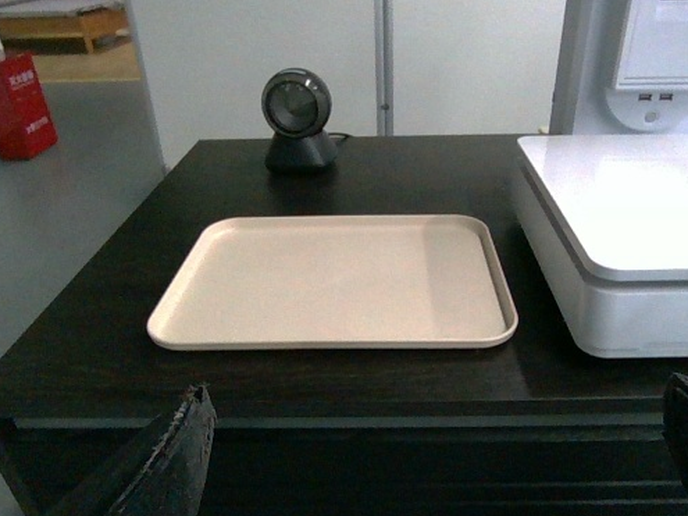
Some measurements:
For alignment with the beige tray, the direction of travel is left.
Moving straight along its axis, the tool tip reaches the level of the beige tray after 36.6 centimetres.
